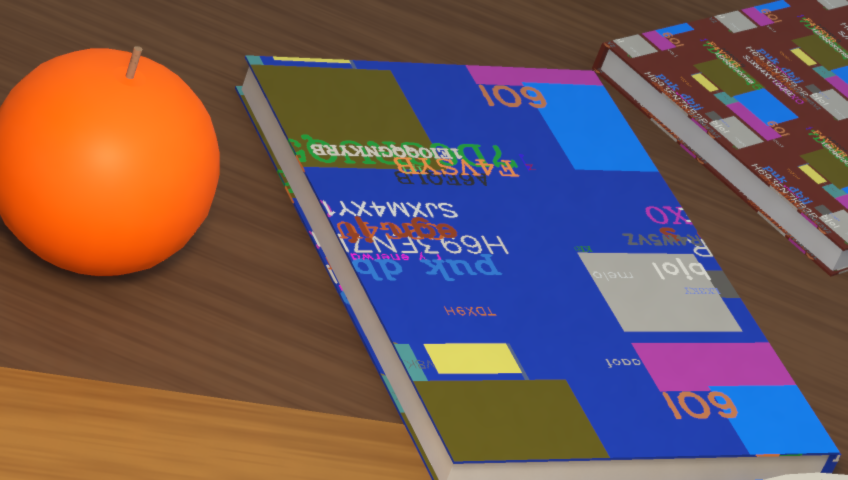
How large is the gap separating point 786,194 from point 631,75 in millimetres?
78

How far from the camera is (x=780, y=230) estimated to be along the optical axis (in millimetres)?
1047

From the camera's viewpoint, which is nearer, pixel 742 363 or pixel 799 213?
pixel 742 363

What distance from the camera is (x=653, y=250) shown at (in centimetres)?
98.7

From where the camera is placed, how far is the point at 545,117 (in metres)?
1.03

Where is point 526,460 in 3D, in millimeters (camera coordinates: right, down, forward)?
(30, 64, 880)

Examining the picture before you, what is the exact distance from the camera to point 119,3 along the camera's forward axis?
1.03 metres

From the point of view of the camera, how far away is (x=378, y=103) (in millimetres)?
1007

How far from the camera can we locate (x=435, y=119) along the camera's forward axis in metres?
1.01

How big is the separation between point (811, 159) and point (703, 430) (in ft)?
0.59

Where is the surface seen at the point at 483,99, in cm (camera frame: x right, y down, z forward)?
(2.0, -4.8, 102.9)

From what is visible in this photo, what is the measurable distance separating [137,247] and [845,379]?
25.0cm

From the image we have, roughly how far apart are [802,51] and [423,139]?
196mm

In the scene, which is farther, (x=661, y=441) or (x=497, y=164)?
(x=497, y=164)

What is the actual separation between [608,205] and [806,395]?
0.09 metres

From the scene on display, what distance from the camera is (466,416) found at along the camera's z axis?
887mm

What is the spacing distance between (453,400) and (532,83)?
188 millimetres

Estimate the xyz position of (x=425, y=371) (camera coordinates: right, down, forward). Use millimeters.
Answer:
(0, 39, 898)

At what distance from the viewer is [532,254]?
964 millimetres

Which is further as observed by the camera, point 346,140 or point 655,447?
point 346,140

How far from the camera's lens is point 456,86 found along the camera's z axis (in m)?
1.03
